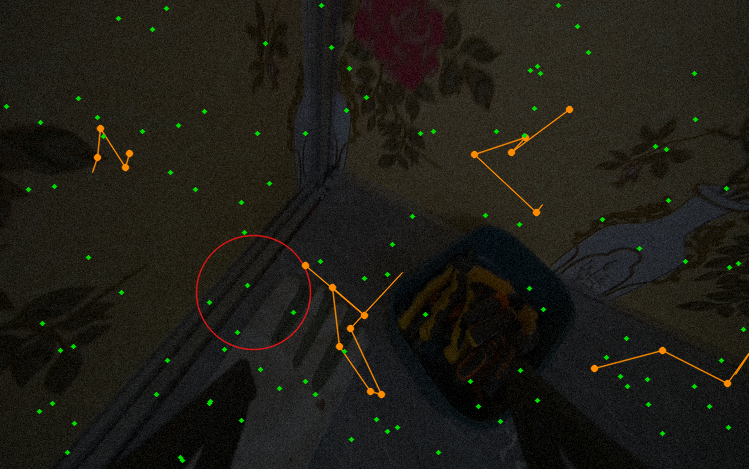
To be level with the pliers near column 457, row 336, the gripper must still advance 14.0 centimetres.
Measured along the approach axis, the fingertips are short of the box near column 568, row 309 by 19.9 centimetres.
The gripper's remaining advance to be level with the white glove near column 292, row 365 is 13.5 centimetres.
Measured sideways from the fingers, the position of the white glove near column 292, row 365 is 9.6 centimetres to the left.
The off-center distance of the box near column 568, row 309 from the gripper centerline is 25.2 centimetres to the right.
